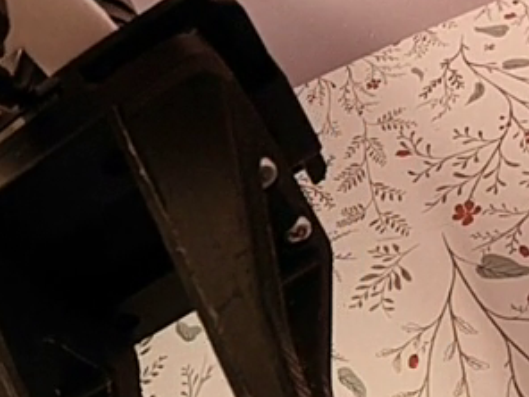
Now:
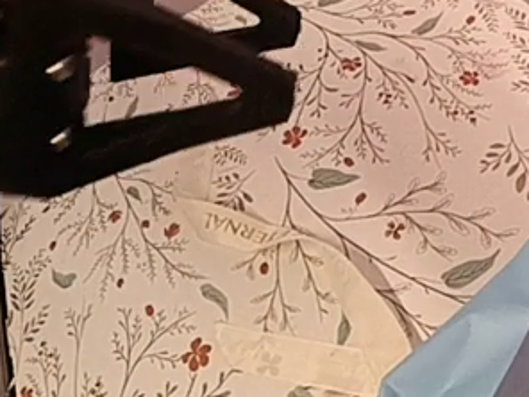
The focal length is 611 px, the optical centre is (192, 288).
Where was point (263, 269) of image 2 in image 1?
[412, 361]
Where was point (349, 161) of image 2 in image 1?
[525, 251]
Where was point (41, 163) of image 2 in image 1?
moved
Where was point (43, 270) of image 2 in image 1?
hidden
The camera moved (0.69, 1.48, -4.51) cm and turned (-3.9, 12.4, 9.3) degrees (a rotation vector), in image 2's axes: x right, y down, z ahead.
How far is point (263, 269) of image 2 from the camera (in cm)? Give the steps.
In image 1: (412, 361)
Lens distortion: too large to triangulate
Depth by eye ≈ 35.8 cm
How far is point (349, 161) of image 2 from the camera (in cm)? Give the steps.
In image 1: (525, 251)
Lens distortion: too large to triangulate
Depth by eye ≈ 36.8 cm
